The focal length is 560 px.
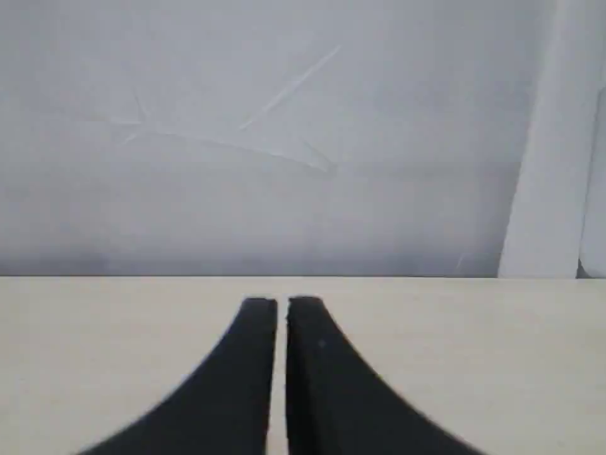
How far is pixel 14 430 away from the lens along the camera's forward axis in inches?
16.72

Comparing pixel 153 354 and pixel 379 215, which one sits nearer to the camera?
pixel 153 354

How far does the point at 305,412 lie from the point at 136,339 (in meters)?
0.51

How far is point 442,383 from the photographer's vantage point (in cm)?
50.2

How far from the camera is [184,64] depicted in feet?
2.14

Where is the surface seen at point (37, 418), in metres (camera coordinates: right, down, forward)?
(-0.209, 0.150, 0.440)

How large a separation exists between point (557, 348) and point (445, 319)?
10.7cm

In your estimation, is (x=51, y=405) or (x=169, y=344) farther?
(x=169, y=344)

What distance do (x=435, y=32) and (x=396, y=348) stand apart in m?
0.35

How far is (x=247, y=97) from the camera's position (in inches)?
26.29

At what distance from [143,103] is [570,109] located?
491 mm

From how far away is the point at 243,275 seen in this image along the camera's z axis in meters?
0.74

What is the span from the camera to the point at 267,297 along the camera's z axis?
0.66 meters

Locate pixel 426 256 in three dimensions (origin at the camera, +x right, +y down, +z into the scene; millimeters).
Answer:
(159, 37, 741)

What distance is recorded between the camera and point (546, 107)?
2.157 ft

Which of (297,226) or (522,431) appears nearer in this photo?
(522,431)

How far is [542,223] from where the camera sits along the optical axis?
70.1 cm

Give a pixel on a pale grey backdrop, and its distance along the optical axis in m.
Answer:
(247,126), 0.680 m
